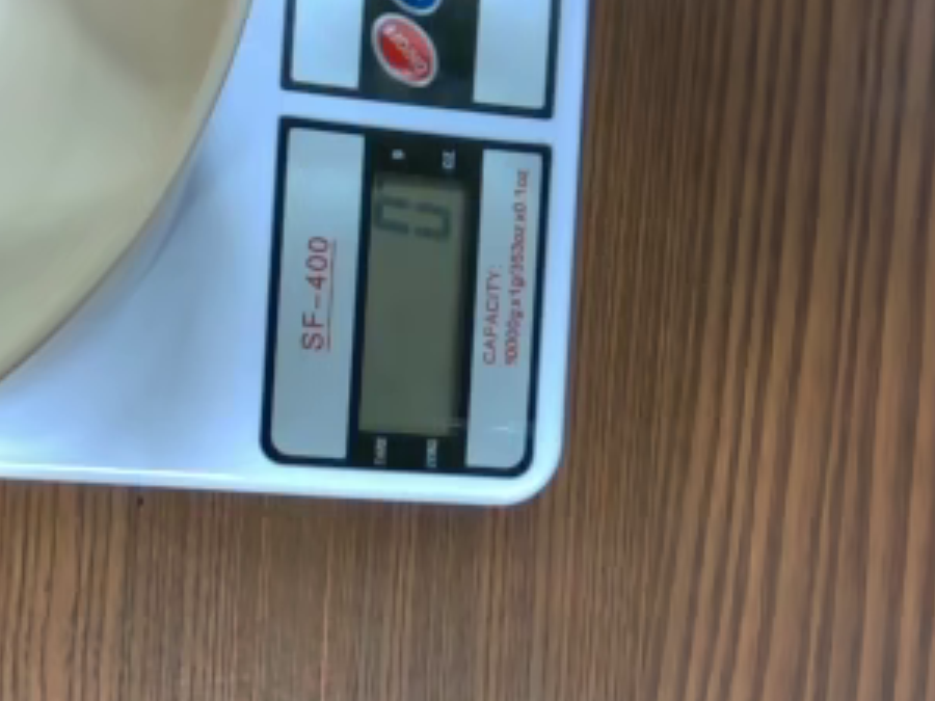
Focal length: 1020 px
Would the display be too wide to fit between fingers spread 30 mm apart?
no
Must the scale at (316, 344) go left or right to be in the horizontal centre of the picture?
right
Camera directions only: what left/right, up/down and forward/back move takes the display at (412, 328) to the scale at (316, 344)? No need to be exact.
left by 19 mm, down by 3 mm, back by 2 mm
